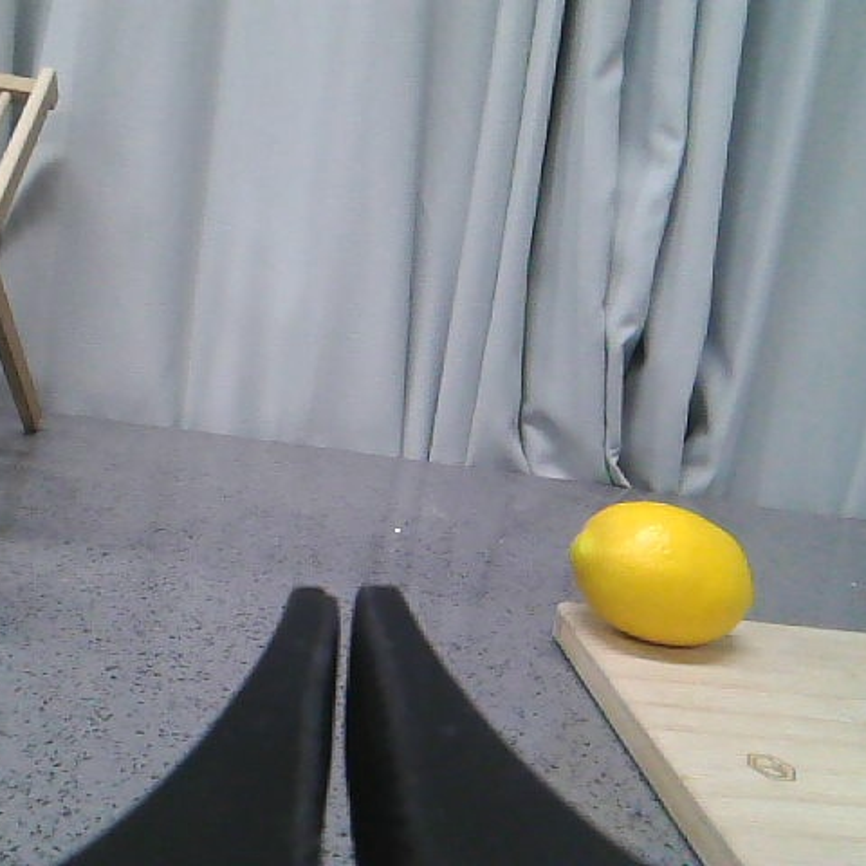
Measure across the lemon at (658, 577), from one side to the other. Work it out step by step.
Real size: about 6.2 cm
Edges: (631, 633), (692, 512)
Apparent size = sqrt((692 - 631)^2 + (633 - 512)^2) = 136 px
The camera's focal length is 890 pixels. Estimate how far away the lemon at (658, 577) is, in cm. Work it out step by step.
Distance from the camera = focal length * real size / apparent size = 890 * 6.2 / 136 = 40.6 cm
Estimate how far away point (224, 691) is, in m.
0.362
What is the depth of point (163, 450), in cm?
69.8
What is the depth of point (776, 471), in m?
0.821
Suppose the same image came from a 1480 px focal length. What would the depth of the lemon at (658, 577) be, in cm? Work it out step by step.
Distance from the camera = focal length * real size / apparent size = 1480 * 6.2 / 136 = 67.5 cm
